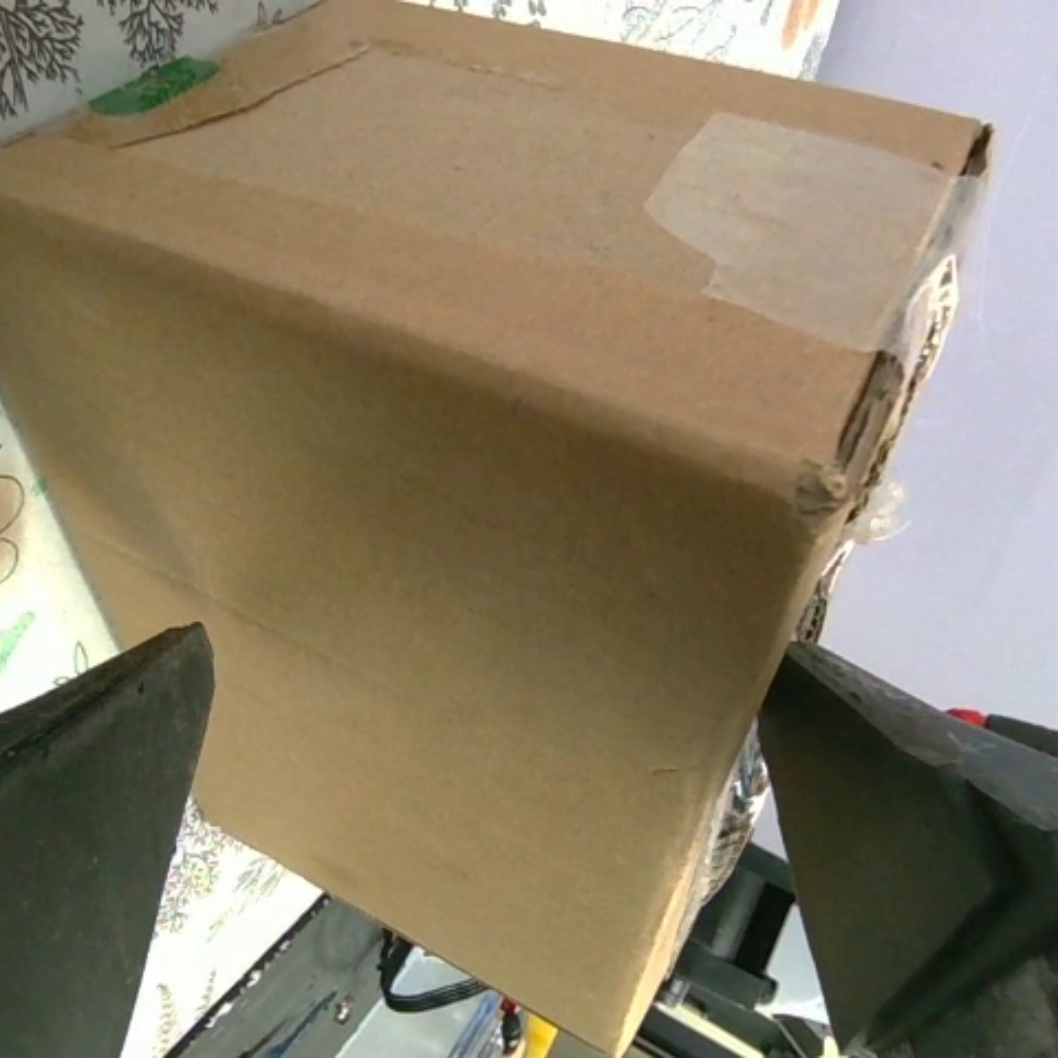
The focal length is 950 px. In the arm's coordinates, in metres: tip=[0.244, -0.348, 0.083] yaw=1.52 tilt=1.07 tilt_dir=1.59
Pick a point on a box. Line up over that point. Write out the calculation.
Box: at (441, 292)
Spot straight below the gripper: (117, 494)
Error right in the picture: about -0.001 m
Error up in the picture: about 0.066 m
Picture right, in the arm's axes = (cos(yaw), sin(yaw)) = (cos(1.52), sin(1.52)) = (0.051, 0.999)
Picture up, in the arm's axes = (-sin(yaw), cos(yaw)) = (-0.999, 0.051)
Move = error right * picture right + error up * picture up = -0.001 * (0.051, 0.999) + 0.066 * (-0.999, 0.051) = (-0.066, 0.002) m
Target = tip + move = (0.244, -0.348) + (-0.066, 0.002) = (0.178, -0.346) m
Distance to move = sqrt((-0.066)^2 + 0.002^2) = 0.066 m
Lined up already (within 0.02 m)? 0.066 >= 0.02, so no
